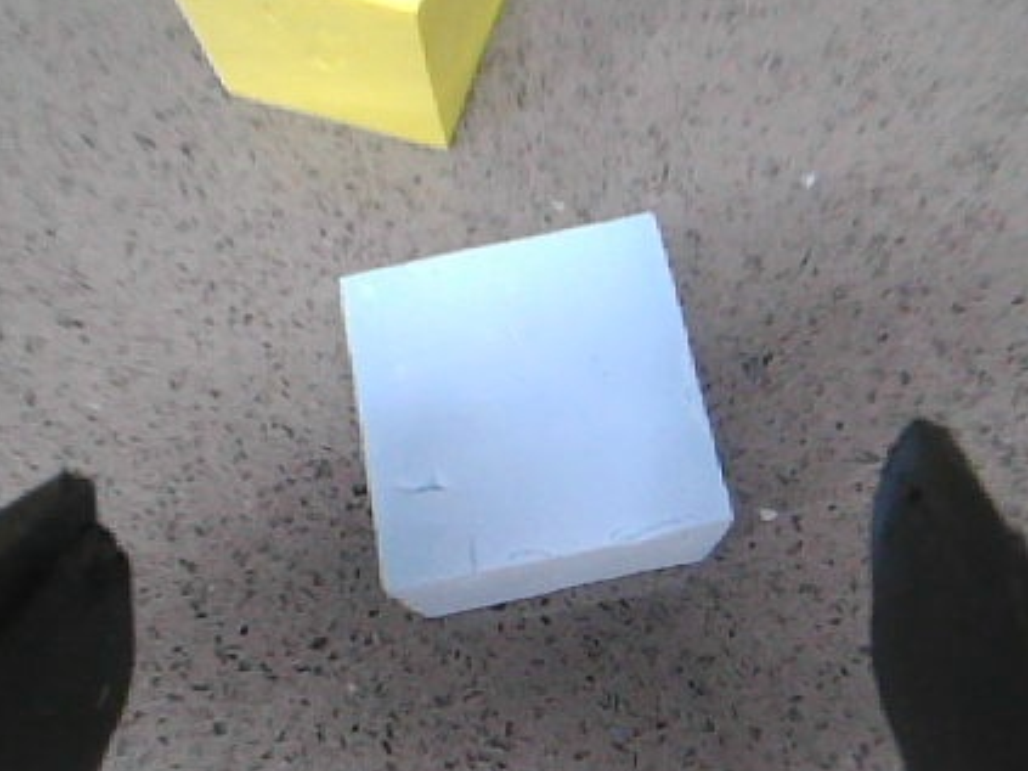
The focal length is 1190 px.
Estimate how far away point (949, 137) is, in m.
0.286
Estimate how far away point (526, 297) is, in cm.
21.6
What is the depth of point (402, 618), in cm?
25.7
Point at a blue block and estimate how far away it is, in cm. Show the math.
Position in the image: (538, 439)
Edges: (366, 450), (696, 382)
Apparent span = √((696 - 366)² + (450 - 382)²) = 337 px
Physical span ≈ 5.9 cm
Distance from the camera = focal length · physical span / apparent span = 1190 · 5.9 / 337 = 20.8 cm
